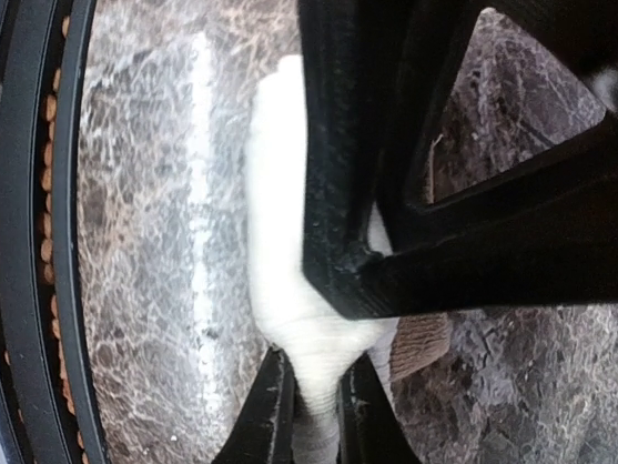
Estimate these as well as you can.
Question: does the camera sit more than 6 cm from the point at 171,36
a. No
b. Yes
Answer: b. Yes

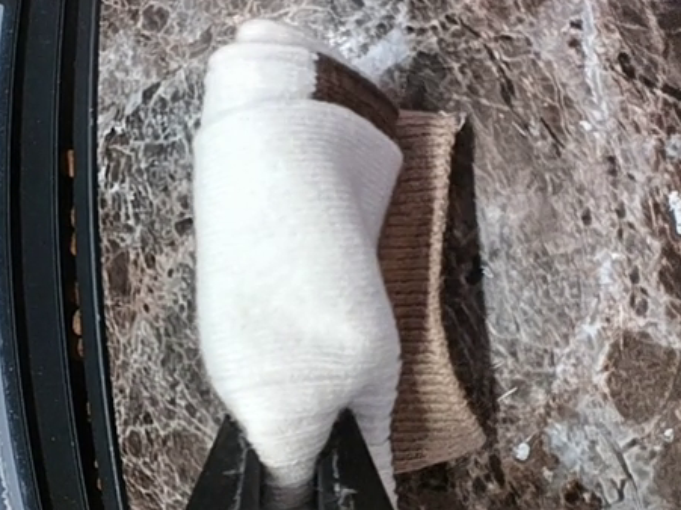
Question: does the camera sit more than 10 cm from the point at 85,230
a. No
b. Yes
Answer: b. Yes

